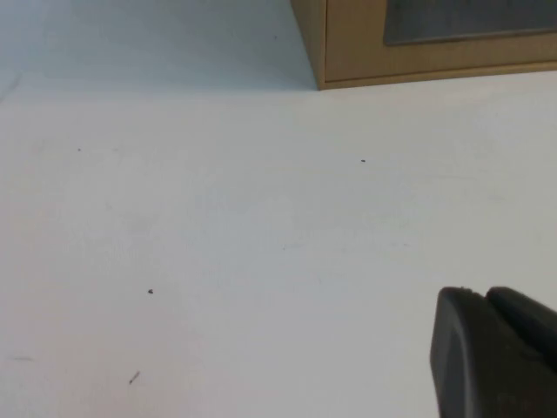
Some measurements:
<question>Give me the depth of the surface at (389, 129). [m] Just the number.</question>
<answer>0.384</answer>
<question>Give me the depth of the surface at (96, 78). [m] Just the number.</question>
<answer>0.447</answer>
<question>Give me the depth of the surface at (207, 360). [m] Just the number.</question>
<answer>0.246</answer>
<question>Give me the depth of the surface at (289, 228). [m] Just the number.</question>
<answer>0.310</answer>
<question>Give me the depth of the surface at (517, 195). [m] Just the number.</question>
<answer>0.328</answer>
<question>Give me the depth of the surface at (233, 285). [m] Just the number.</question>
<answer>0.279</answer>
